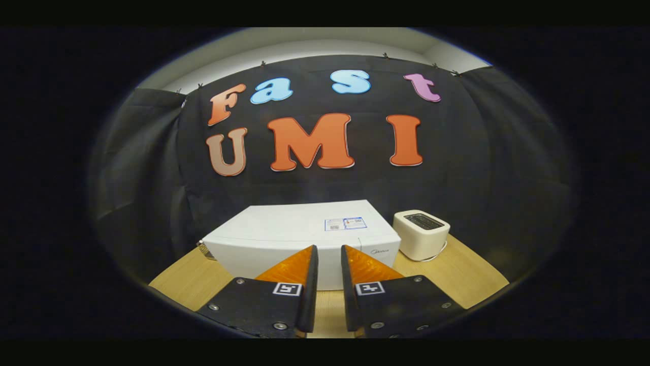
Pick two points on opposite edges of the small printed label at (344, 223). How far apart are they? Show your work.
Actual size ≈ 9.2 cm
Edge pixels: (325, 225), (365, 222)
Size in pixels = √((365 − 325)² + (225 − 222)²) = 40 px
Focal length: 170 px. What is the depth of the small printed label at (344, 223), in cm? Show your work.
Distance = focal length × actual size / size in pixels = 170 × 9.2 / 40 = 39.1 cm
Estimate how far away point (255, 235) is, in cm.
33.9
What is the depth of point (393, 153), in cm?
71.9
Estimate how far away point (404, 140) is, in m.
0.700
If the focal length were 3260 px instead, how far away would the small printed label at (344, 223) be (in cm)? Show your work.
Distance = focal length × actual size / size in pixels = 3260 × 9.2 / 40 = 749.8 cm
